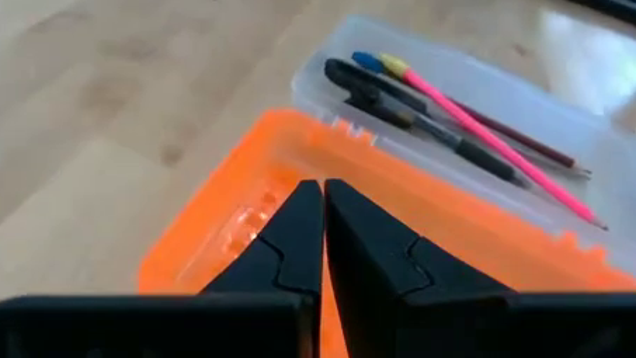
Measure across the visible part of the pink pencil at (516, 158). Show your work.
Real span: about 18.0 cm
Opposite edges: (379, 54), (605, 225)
Span in the image = sqrt((605 - 379)^2 + (225 - 54)^2) = 283 px
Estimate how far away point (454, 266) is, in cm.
6.5
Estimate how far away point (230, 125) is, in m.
0.277
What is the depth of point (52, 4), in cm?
32.6
